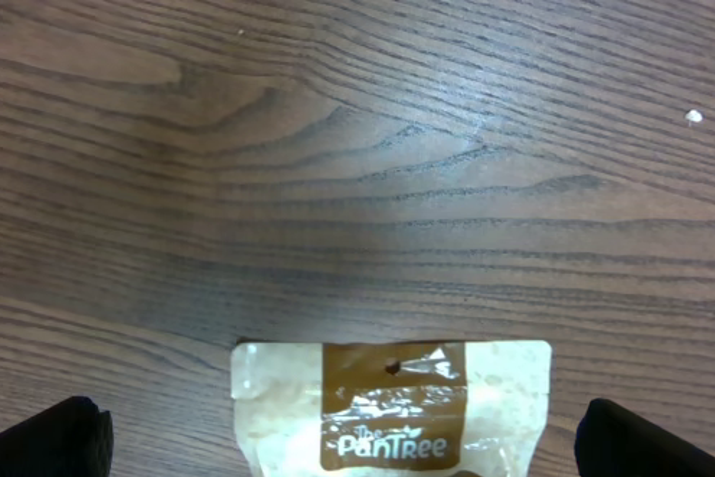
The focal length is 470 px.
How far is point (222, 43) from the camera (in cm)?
18.8
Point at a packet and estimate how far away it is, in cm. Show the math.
Position in the image: (388, 430)
Edge pixels: (235, 430), (542, 430)
Span in pixels = 542 - 235 = 307 px
Actual span ≈ 15.3 cm
Distance from the camera = focal length × actual span / span in pixels = 470 × 15.3 / 307 = 23.4 cm
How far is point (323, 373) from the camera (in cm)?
22.2
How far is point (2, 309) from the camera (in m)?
0.220
